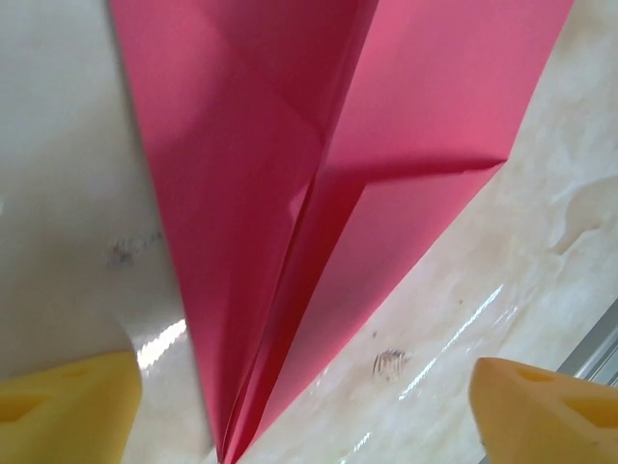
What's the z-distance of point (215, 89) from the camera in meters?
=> Approximately 0.084 meters.
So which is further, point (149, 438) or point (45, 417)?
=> Point (149, 438).
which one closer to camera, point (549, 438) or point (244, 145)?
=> Point (549, 438).
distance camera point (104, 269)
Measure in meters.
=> Approximately 0.086 meters.
